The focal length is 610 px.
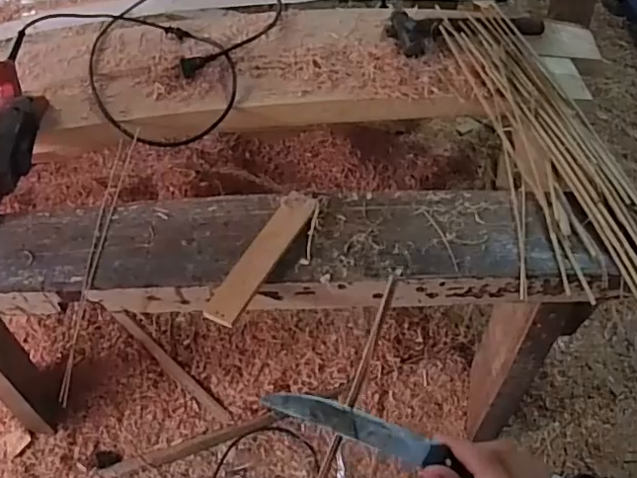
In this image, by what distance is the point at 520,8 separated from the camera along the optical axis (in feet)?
6.818

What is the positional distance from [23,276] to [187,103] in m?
0.348

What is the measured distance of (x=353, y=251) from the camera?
0.662 metres

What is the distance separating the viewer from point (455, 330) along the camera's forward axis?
110.6 centimetres

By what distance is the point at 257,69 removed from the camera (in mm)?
889

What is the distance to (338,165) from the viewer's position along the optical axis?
133.5cm

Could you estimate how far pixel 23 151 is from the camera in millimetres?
761

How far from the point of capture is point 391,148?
1.407 metres

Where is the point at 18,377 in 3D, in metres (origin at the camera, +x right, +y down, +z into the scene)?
(-0.507, 0.227, 0.919)

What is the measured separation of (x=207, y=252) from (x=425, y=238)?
24.2 cm

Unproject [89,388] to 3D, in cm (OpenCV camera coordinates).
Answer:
(-43.4, 27.8, 106.8)

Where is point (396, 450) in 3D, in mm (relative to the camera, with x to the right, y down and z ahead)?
(51, 136, 376)

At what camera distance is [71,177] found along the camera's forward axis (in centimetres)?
128.9

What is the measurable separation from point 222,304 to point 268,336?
19.21 inches

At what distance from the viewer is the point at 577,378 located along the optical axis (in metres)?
1.111
